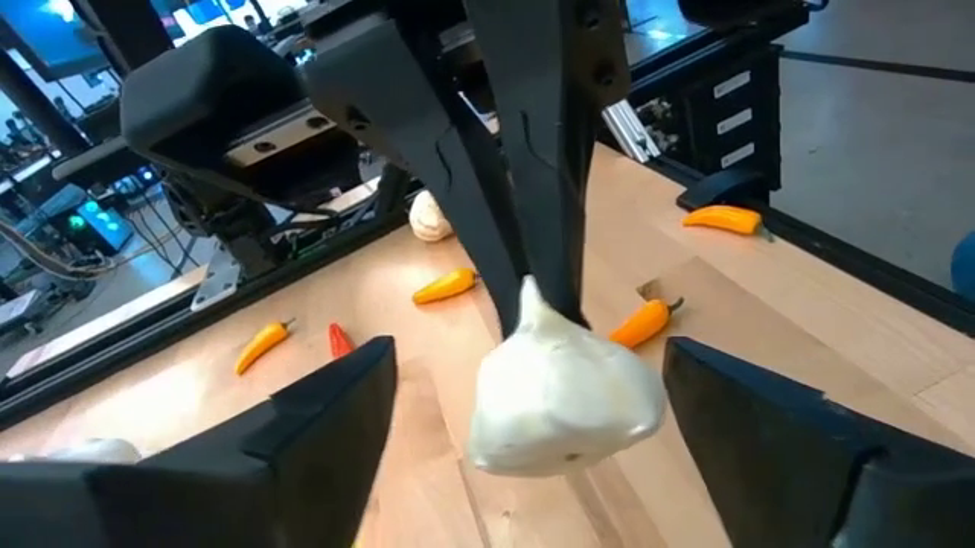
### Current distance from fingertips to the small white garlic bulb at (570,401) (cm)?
2.7

